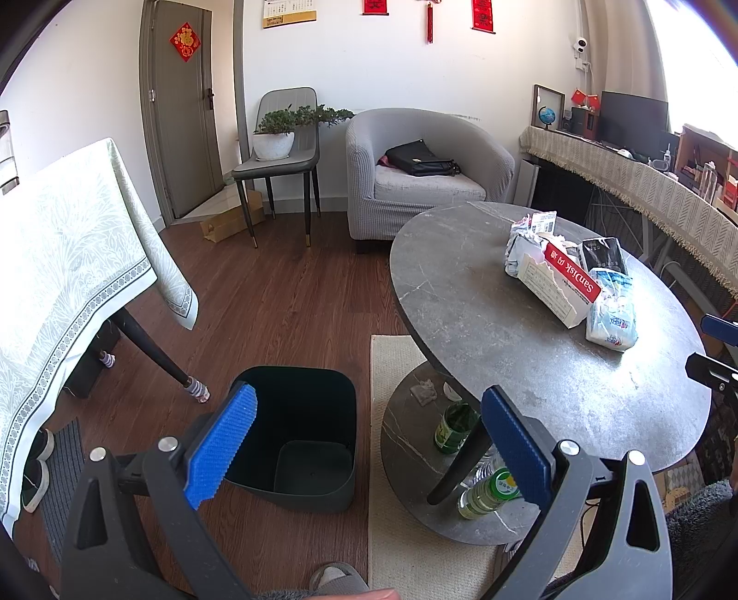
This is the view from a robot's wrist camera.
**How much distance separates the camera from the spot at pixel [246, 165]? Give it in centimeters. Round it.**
119 cm

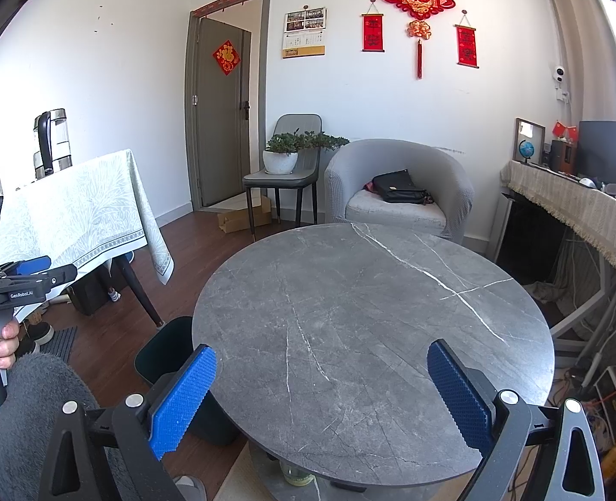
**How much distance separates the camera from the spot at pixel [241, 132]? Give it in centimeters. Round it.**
272 cm

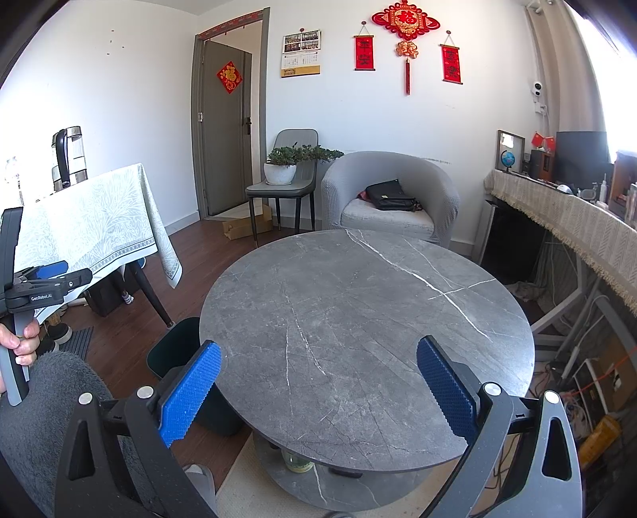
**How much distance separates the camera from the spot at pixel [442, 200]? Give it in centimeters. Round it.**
103 cm

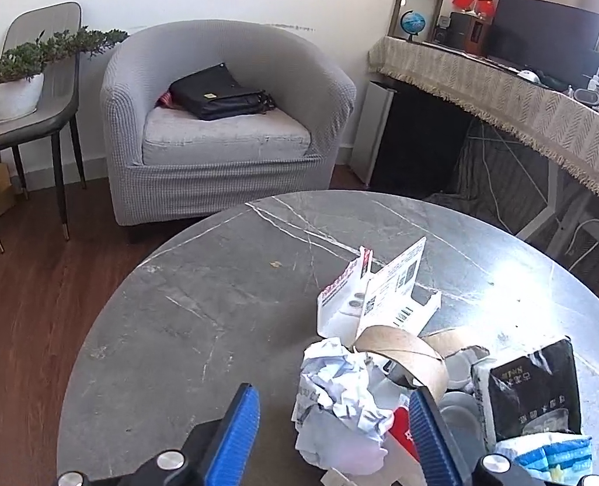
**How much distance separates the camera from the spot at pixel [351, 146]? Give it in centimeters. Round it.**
171 cm

